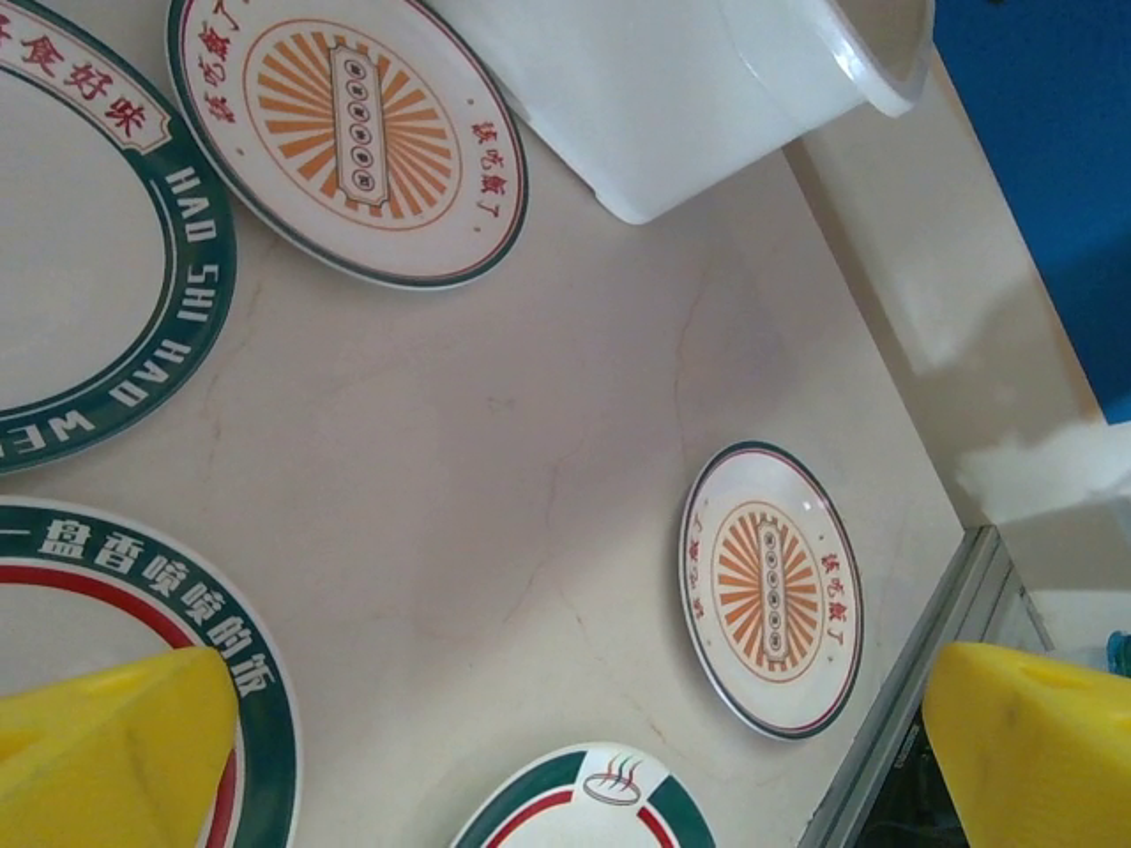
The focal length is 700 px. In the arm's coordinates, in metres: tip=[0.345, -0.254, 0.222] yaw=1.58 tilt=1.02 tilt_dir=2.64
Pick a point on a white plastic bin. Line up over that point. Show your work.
White plastic bin: pixel (658, 96)
Spot straight below the gripper: (218, 701)
Offset right in the image ≈ 0.146 m
Offset up in the image ≈ 0.296 m
Image right, in the arm's axes = (cos(yaw), sin(yaw)) = (cos(1.58), sin(1.58)) = (-0.009, 1.000)
Image up, in the arm's axes = (-sin(yaw), cos(yaw)) = (-1.000, -0.009)
Move = offset right * image right + offset up * image up = 0.146 * (-0.009, 1.000) + 0.296 * (-1.000, -0.009) = (-0.297, 0.143) m
New position = tip + move = (0.345, -0.254) + (-0.297, 0.143) = (0.048, -0.111) m
Distance to move = sqrt((-0.297)^2 + 0.143^2) = 0.330 m
Already lined up (within 0.02 m)? 0.330 >= 0.02, so no
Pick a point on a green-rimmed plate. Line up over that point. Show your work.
Green-rimmed plate: pixel (347, 115)
Spot straight below the gripper: (218, 701)
Offset right in the image ≈ 0.010 m
Offset up in the image ≈ 0.265 m
Image right, in the arm's axes = (cos(yaw), sin(yaw)) = (cos(1.58), sin(1.58)) = (-0.009, 1.000)
Image up, in the arm's axes = (-sin(yaw), cos(yaw)) = (-1.000, -0.009)
Move = offset right * image right + offset up * image up = 0.010 * (-0.009, 1.000) + 0.265 * (-1.000, -0.009) = (-0.265, 0.008) m
New position = tip + move = (0.345, -0.254) + (-0.265, 0.008) = (0.080, -0.246) m
Distance to move = sqrt((-0.265)^2 + 0.008^2) = 0.265 m
Already lined up (within 0.02 m)? 0.265 >= 0.02, so no
